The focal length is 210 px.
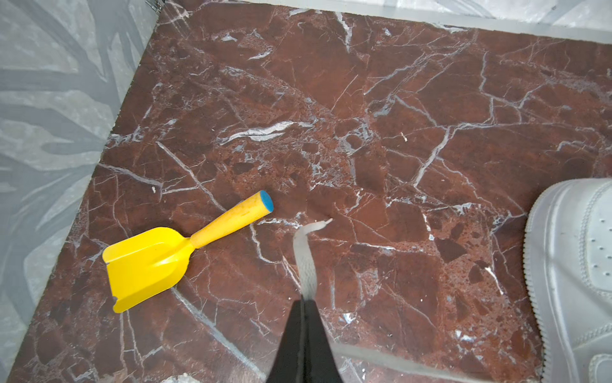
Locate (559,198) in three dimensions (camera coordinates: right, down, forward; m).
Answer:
(0.242, 0.007, 0.204)

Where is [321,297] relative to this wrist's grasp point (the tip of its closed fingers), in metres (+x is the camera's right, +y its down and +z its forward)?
(0.019, 0.059, 0.142)

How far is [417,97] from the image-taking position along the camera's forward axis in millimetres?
269

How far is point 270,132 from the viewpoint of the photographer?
0.922ft

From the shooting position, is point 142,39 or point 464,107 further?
point 142,39

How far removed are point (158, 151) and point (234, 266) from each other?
0.182 m

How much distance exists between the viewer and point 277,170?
0.270 meters

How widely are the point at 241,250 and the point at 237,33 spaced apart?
11.48 inches

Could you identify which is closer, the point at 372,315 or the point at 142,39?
the point at 372,315

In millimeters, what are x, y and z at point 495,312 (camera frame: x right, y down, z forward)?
(192, 115, 216)

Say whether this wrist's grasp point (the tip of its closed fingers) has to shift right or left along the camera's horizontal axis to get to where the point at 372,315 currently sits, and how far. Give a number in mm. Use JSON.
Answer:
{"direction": "right", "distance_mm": 72}

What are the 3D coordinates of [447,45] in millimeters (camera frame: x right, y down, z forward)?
(184, -176, 278)

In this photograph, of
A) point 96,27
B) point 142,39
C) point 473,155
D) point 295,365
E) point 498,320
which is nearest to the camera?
point 295,365

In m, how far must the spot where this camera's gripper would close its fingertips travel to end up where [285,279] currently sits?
0.157

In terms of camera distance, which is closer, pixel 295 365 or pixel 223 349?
pixel 295 365

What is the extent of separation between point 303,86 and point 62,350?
0.422 metres

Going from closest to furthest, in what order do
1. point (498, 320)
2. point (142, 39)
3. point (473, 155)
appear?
point (498, 320), point (473, 155), point (142, 39)

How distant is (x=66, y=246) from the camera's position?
0.280 metres

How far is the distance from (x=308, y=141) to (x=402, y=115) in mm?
120

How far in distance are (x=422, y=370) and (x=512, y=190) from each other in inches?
7.96

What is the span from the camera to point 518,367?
205 mm

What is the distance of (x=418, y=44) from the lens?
0.926 feet

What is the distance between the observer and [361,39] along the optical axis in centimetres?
29.3

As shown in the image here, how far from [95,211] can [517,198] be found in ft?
1.684

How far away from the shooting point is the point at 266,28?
1.031 ft

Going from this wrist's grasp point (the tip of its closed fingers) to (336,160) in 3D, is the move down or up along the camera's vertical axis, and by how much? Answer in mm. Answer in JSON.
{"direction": "up", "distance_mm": 85}

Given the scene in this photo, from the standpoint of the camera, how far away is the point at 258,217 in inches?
9.25
